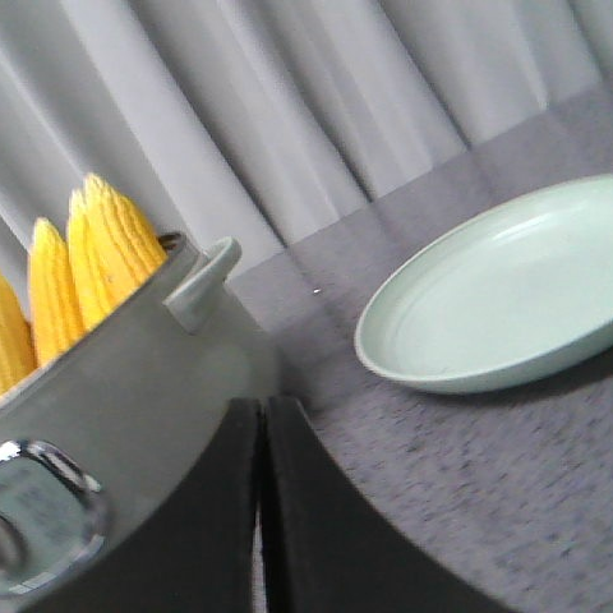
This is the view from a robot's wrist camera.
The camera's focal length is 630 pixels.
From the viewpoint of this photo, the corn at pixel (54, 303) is 482 millimetres away.
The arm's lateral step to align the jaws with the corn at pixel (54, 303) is 154 millimetres left.
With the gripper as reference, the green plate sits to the right.
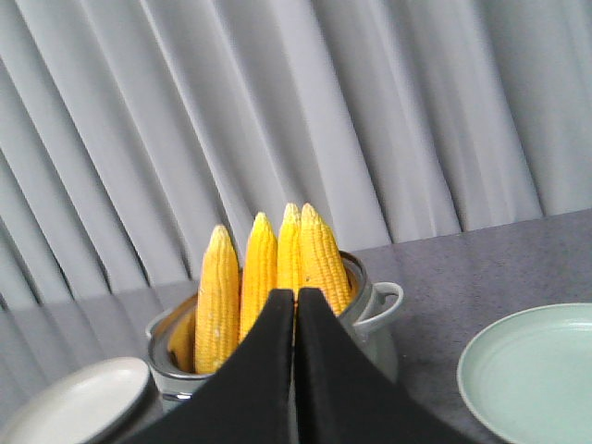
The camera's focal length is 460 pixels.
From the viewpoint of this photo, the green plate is 443 millimetres away.
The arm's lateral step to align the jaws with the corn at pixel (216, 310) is 84 millimetres left.
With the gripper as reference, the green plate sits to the right.
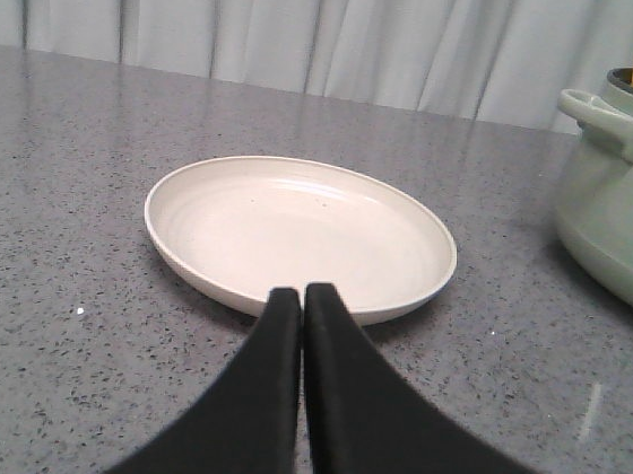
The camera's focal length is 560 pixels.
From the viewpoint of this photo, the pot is 351 millimetres away.
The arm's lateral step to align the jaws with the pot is 199 millimetres right.
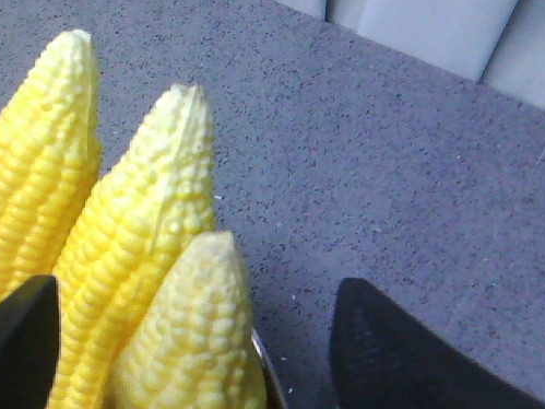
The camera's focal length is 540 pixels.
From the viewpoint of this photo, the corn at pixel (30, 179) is 162 millimetres away.
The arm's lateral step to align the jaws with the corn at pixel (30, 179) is 50 millimetres left.
